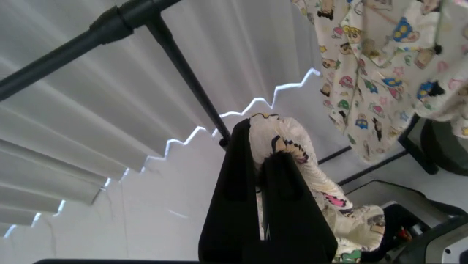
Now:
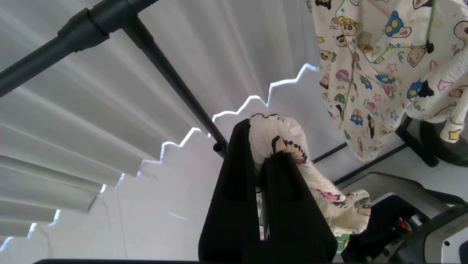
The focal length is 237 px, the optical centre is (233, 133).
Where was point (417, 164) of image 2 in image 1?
[417, 171]
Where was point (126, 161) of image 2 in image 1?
[131, 156]
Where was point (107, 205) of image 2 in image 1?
[110, 199]
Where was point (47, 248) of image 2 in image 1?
[51, 239]
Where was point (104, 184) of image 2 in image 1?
[109, 178]
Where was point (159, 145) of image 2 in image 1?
[164, 142]
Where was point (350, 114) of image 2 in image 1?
[355, 119]
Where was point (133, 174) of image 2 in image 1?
[137, 169]
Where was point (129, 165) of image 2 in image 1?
[134, 160]
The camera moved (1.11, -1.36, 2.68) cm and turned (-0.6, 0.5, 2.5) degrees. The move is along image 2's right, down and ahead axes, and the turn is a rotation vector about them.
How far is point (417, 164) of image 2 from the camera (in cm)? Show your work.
Same point in image 1: (417, 171)
Lens distortion: small
Without the rotation = (417, 171) rotated by (0.6, -0.5, -2.5) degrees = (415, 160)
Disparity in y = 160 - 164 = -4 px, too small to triangulate
Depth by eye: about 107.9 cm
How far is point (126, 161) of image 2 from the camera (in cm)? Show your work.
Same point in image 1: (131, 156)
Lens distortion: small
Without the rotation = (131, 156) rotated by (0.6, -0.5, -2.5) degrees = (130, 158)
Disparity in x = 130 - 126 = 4 px, too small to triangulate
Depth by eye: about 142.7 cm
